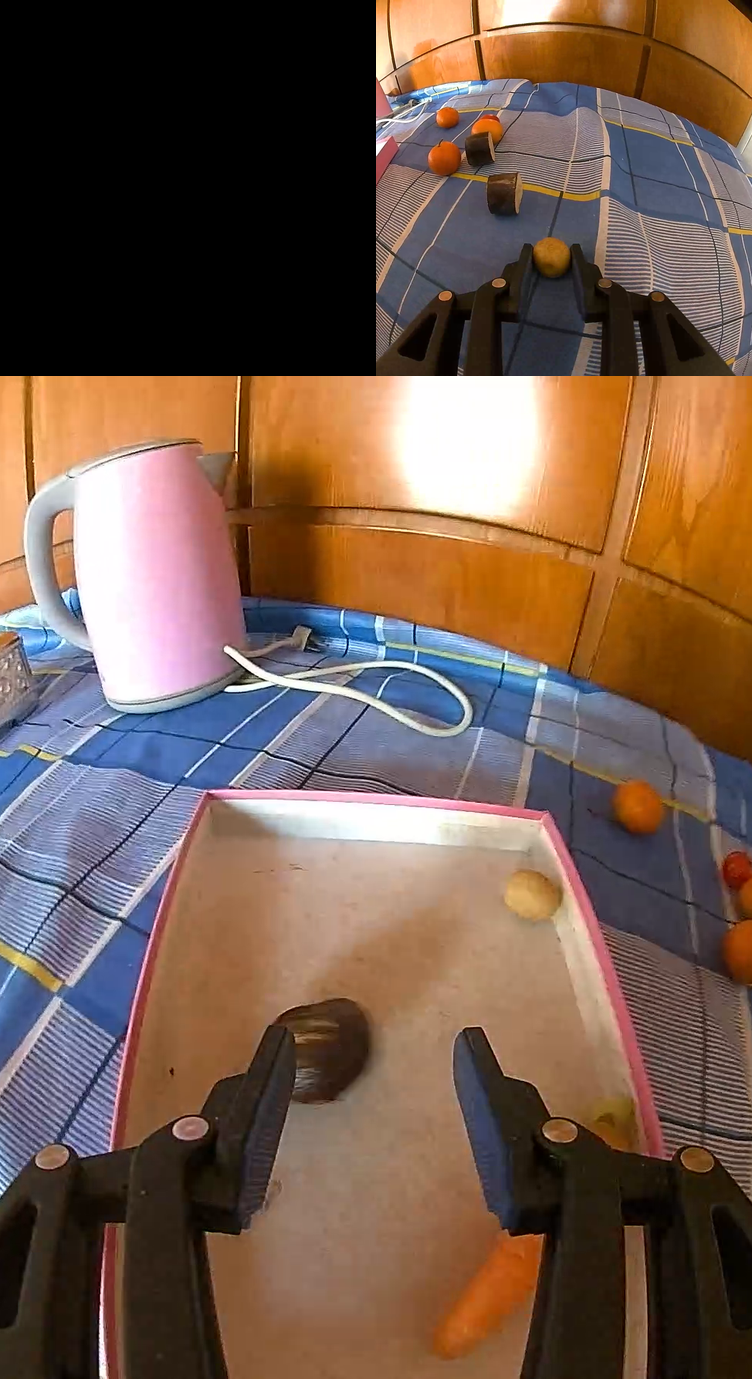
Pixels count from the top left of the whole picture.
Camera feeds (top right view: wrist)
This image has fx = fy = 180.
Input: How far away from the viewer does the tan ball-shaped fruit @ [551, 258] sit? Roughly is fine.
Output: 10 cm.
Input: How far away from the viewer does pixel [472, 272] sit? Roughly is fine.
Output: 10 cm.
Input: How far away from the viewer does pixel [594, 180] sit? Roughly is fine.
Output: 16 cm.
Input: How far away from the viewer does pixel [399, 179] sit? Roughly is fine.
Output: 16 cm.
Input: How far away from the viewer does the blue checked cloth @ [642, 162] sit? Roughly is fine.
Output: 20 cm.
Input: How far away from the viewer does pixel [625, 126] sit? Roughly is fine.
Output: 25 cm.
